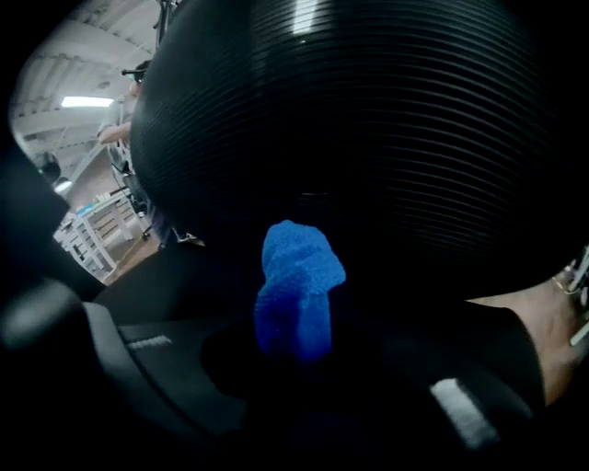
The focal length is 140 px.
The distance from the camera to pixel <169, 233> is 941 mm.
